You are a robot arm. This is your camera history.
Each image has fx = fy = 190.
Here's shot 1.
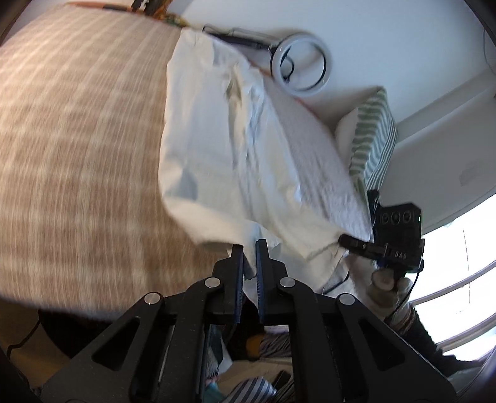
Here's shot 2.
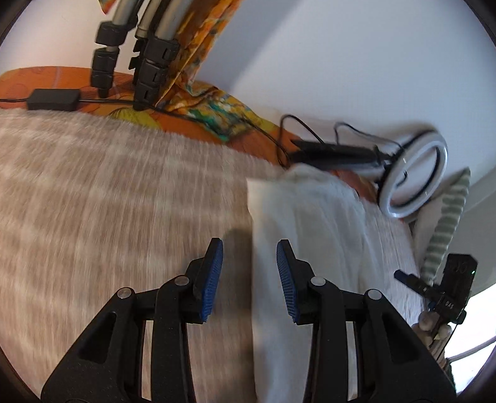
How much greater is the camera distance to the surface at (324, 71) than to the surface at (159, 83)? 0.053m.
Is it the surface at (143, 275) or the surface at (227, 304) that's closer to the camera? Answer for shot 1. The surface at (227, 304).
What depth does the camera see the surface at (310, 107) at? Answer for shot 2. 0.232m.
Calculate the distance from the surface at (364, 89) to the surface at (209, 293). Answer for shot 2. 0.288m.
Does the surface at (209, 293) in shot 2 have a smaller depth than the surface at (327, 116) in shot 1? Yes.
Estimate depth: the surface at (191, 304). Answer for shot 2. 0.067m.
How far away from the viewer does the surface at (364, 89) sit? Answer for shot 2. 0.196m.
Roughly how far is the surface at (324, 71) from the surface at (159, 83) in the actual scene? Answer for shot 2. 0.187m.
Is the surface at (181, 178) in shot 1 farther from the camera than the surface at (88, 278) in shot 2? Yes.
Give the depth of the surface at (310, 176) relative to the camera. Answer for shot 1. 0.423m.
